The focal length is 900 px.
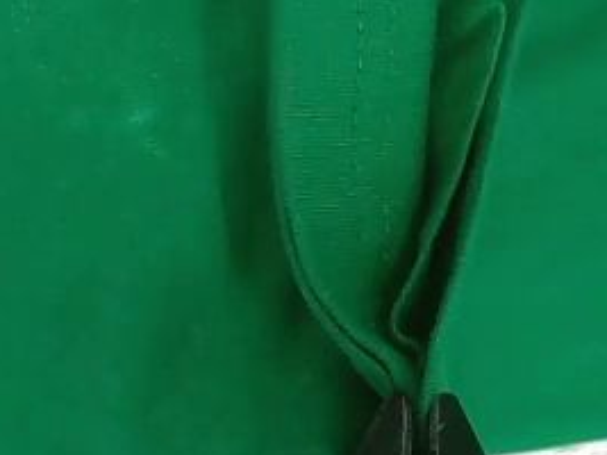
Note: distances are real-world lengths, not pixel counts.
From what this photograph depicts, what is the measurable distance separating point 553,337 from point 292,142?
0.287 ft

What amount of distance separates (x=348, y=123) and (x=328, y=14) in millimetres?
19

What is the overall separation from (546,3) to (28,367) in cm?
13.6

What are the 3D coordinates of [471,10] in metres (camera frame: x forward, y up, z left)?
(0.177, 0.043, -0.034)

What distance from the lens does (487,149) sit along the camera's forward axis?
7.38 inches

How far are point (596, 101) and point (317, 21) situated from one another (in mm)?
74

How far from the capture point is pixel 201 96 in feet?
0.619

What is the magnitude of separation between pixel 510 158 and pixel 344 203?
54mm

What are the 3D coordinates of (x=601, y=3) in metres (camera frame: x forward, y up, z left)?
(0.195, 0.050, -0.066)

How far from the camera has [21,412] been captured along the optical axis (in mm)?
199

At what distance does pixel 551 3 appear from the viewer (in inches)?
7.62

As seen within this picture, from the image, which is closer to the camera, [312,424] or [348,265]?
[348,265]

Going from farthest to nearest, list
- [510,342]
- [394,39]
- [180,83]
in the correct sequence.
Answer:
[510,342] > [180,83] > [394,39]

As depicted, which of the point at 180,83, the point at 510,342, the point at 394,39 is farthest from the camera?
the point at 510,342

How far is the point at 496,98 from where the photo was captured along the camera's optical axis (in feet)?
0.606

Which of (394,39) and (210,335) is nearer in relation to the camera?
(394,39)

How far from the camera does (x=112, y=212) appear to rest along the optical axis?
19.1cm

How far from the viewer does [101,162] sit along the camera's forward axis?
189 millimetres

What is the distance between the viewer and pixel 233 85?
18.9cm

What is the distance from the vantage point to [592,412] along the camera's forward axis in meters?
0.219

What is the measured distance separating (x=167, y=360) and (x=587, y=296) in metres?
0.099

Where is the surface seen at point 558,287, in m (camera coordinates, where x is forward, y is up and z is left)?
(0.207, -0.014, -0.061)
